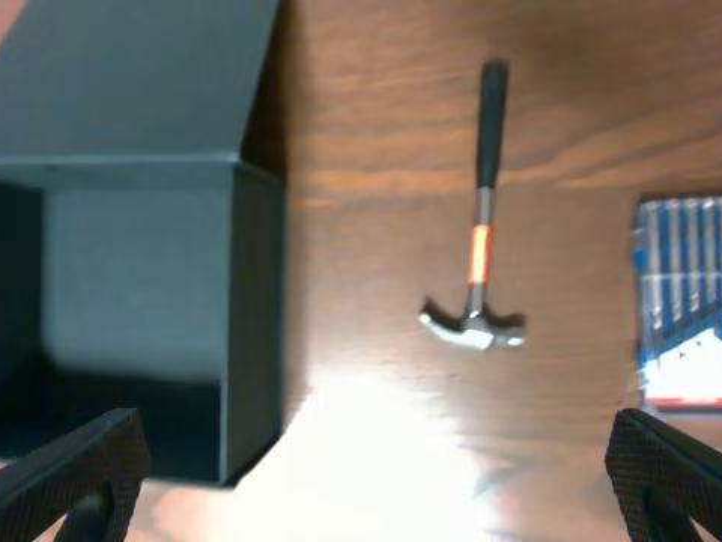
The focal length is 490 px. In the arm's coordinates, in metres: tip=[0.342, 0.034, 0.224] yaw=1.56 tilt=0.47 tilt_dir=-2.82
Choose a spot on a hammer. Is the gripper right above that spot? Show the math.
Hammer: at (479, 330)
Where the gripper would land: (432, 327)
Gap right in the picture ≈ 0.031 m
Gap up in the picture ≈ -0.002 m
Picture right, in the arm's axes = (cos(yaw), sin(yaw)) = (cos(1.56), sin(1.56)) = (0.011, 1.000)
Picture up, in the arm's axes = (-sin(yaw), cos(yaw)) = (-1.000, 0.011)
Move = gap right × picture right + gap up × picture up = 0.031 × (0.011, 1.000) + (-0.002) × (-1.000, 0.011) = (0.002, 0.031) m
Target = tip + move = (0.342, 0.034) + (0.002, 0.031) = (0.344, 0.065) m
Length of the move = √(0.002² + 0.031²) = 0.031 m
Lined up (within 0.02 m)? 0.031 ≥ 0.02, so no
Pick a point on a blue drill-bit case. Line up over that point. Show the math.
Blue drill-bit case: at (710, 362)
Where the gripper would land: (432, 327)
Gap right in the picture ≈ 0.168 m
Gap up in the picture ≈ -0.017 m
Picture right, in the arm's axes = (cos(yaw), sin(yaw)) = (cos(1.56), sin(1.56)) = (0.011, 1.000)
Picture up, in the arm's axes = (-sin(yaw), cos(yaw)) = (-1.000, 0.011)
Move = gap right × picture right + gap up × picture up = 0.168 × (0.011, 1.000) + (-0.017) × (-1.000, 0.011) = (0.019, 0.168) m
Target = tip + move = (0.342, 0.034) + (0.019, 0.168) = (0.361, 0.202) m
Length of the move = √(0.019² + 0.168²) = 0.169 m
Lined up before the move (within 0.02 m)? 0.169 ≥ 0.02, so no
